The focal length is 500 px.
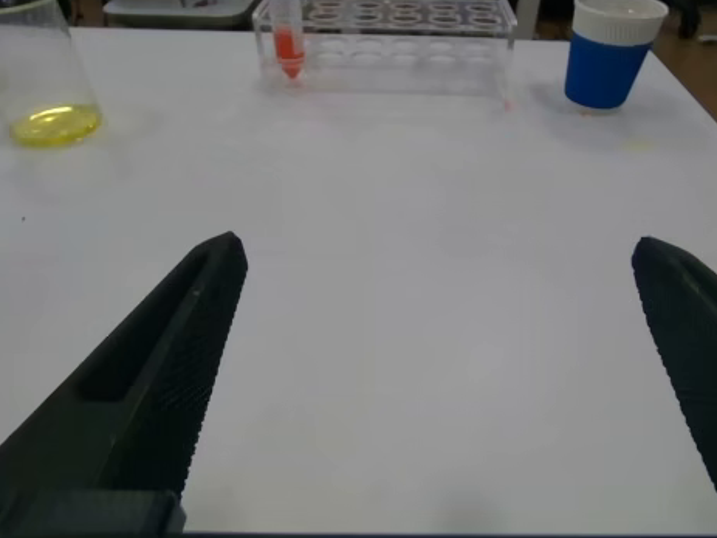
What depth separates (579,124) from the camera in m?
0.451

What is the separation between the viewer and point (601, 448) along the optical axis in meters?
0.231

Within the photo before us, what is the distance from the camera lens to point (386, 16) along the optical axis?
490mm

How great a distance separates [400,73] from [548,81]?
0.535 ft

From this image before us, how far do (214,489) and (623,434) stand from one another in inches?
7.68

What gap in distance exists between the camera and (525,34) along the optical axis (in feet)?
5.498

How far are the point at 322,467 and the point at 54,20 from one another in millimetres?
386

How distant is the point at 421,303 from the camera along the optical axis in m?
0.303

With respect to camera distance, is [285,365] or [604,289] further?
[604,289]

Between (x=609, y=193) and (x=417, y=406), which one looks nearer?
(x=417, y=406)

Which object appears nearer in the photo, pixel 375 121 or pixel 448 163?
pixel 448 163

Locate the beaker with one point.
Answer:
[20, 75]

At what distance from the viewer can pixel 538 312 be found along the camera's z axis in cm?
29.3

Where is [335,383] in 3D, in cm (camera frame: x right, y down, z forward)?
(-1.2, 6.0, 26.5)

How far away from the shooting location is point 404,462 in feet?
0.762

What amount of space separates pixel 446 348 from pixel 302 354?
8.0 centimetres

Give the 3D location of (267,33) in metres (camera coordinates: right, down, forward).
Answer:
(-0.088, -0.229, 0.498)

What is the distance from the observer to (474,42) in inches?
18.69
